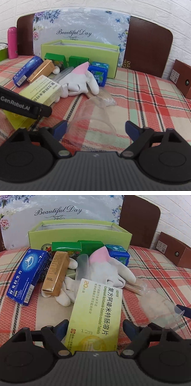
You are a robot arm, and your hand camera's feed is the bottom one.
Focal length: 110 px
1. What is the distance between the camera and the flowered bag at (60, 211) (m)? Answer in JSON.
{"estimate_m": 0.295}
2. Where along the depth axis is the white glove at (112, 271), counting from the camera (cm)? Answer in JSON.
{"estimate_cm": 22.1}
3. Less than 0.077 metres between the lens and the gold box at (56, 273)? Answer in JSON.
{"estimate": false}
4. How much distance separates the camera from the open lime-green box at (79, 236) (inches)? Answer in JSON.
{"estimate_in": 9.5}
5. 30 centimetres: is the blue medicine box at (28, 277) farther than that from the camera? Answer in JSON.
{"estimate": false}
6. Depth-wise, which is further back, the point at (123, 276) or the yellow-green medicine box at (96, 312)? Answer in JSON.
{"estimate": "point at (123, 276)"}
